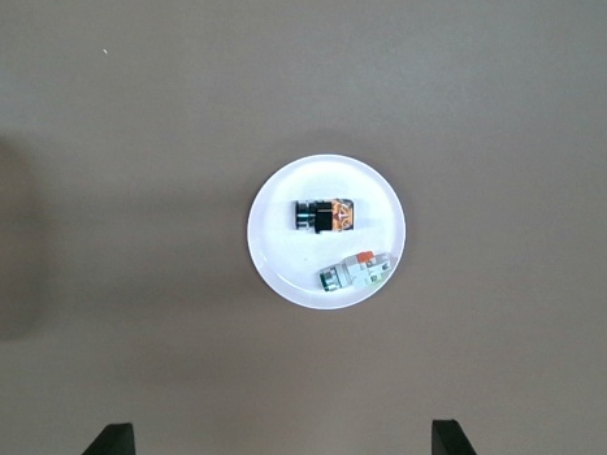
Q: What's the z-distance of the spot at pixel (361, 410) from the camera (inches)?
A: around 25.6 in
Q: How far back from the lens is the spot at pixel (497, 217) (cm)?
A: around 60.3 cm
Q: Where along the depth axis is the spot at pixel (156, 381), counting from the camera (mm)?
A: around 647 mm
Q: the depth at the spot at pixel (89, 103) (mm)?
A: around 584 mm
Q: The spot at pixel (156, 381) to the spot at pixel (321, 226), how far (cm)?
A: around 29.9 cm
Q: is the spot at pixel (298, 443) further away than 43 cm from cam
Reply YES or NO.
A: YES
